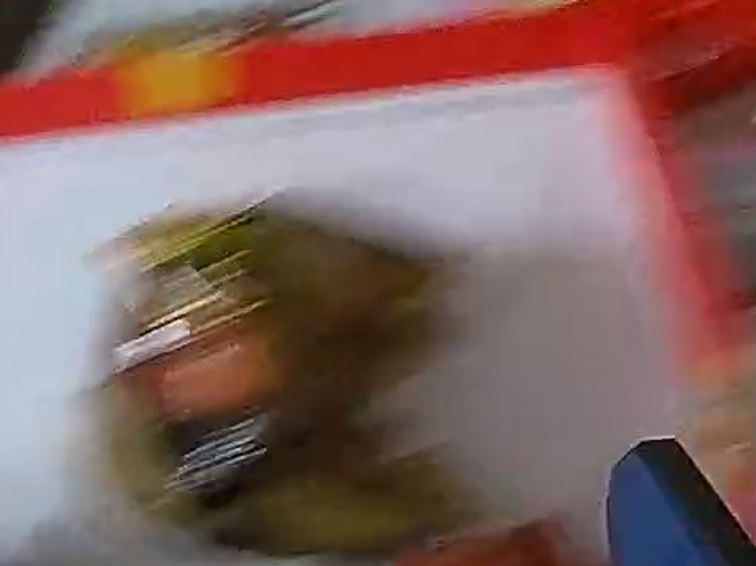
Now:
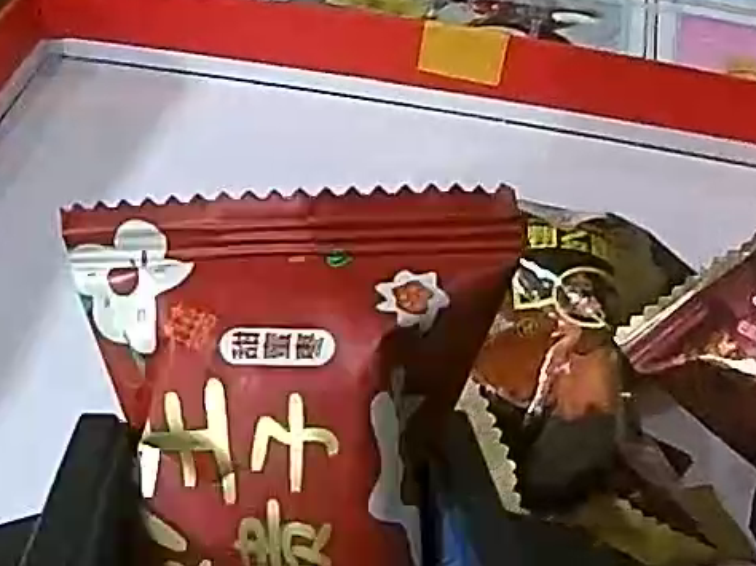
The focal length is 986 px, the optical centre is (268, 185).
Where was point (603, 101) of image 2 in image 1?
[330, 85]
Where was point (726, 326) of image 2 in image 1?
moved
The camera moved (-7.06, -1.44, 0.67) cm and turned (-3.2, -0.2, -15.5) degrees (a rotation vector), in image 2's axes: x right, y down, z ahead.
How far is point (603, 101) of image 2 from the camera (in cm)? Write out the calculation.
In image 1: (330, 85)
Lens distortion: too large to triangulate
Depth by eye ≈ 27.8 cm
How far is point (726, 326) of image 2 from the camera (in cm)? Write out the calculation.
In image 1: it moved, so can't triangulate
Depth by eye ≈ 14.3 cm
